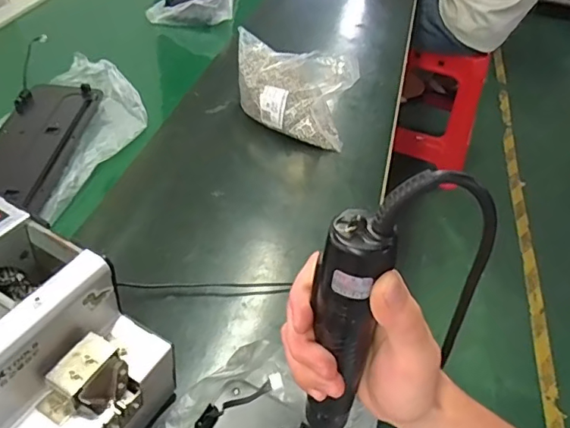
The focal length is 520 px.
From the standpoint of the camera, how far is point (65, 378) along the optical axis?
0.362 meters

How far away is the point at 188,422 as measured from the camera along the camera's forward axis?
1.421 ft

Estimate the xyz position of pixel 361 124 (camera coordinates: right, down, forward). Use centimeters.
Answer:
(12.0, -13.9, 80.4)

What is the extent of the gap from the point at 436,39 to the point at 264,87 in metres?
0.967

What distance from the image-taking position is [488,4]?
141.5 cm

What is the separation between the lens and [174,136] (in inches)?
29.19

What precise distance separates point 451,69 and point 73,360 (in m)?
1.472

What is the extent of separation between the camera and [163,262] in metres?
0.569

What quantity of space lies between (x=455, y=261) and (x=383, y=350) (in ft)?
4.217

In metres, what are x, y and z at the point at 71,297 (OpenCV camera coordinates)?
(-0.153, 0.060, 0.371)

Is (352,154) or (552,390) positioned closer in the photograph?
(352,154)

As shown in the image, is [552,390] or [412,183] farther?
[552,390]

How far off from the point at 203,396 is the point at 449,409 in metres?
0.214

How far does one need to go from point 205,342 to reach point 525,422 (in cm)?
101.0

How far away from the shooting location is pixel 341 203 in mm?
673

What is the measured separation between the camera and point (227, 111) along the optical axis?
0.806 metres

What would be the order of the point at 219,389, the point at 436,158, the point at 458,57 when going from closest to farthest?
the point at 219,389 → the point at 458,57 → the point at 436,158

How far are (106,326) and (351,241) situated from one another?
0.241 metres

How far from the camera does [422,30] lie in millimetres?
1525

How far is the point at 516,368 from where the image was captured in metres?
1.286

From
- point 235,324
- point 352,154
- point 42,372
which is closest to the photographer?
point 42,372

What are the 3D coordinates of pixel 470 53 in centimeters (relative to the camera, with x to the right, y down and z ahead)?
(54.3, -46.9, 151.1)

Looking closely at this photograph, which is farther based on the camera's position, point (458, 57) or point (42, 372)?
point (458, 57)
